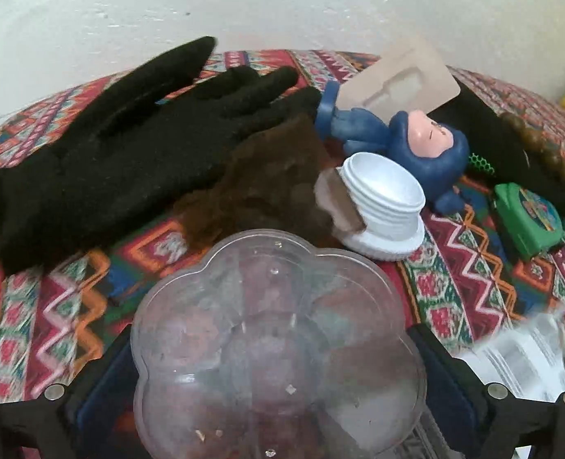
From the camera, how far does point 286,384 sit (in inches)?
3.38

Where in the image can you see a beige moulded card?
(401,78)

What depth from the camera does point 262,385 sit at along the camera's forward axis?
0.09 m

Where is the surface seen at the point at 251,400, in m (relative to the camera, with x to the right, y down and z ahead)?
(-0.011, 0.067, 0.082)

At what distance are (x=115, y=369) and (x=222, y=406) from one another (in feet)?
0.15

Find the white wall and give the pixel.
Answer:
(278, 1)

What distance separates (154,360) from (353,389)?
0.08 meters

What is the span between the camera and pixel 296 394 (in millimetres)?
84

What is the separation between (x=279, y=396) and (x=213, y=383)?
2.6 cm

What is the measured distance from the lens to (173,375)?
0.08 m

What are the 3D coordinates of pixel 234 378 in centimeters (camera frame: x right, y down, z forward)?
(-1.8, 5.9, 8.6)

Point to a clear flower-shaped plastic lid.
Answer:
[278,369]

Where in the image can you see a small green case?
(528, 218)

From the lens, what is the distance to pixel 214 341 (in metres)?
0.09

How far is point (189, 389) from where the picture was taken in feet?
0.27

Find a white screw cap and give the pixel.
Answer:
[381,214]

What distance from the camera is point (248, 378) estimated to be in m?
0.09

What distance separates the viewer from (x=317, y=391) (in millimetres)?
85

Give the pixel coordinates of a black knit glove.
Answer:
(114, 152)
